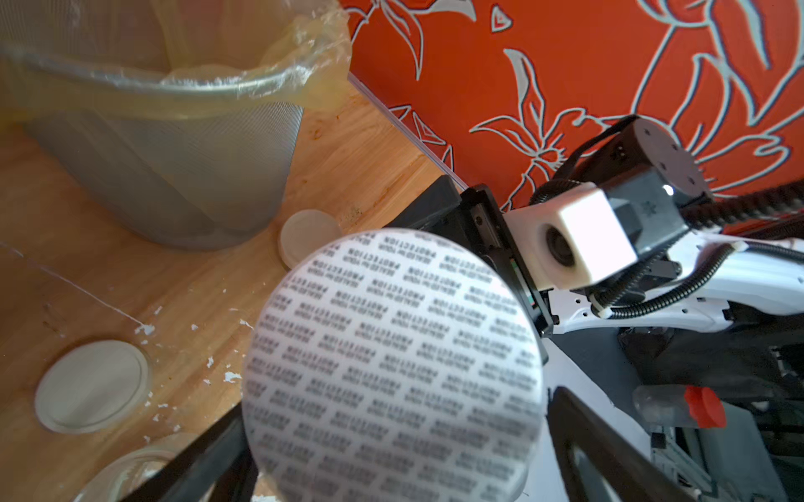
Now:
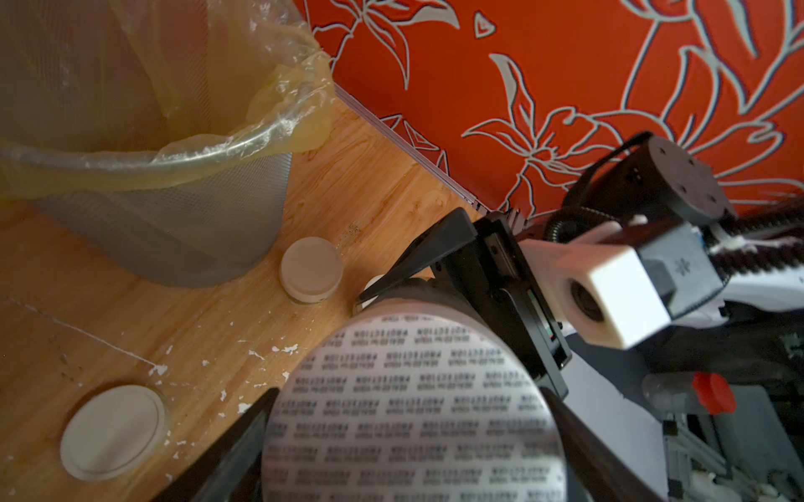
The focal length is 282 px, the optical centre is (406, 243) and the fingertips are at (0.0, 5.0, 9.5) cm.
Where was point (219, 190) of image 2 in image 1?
[224, 143]
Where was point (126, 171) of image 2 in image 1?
[132, 88]
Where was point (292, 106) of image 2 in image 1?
[309, 56]
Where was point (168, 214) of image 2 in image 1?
[171, 158]
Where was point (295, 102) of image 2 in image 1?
[312, 52]
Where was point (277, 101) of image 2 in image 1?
[293, 49]
